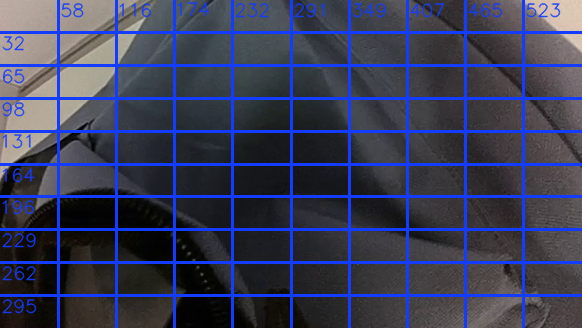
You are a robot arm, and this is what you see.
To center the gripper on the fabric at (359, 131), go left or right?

Right.

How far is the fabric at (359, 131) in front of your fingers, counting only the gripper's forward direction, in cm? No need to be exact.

Approx. 12 cm.

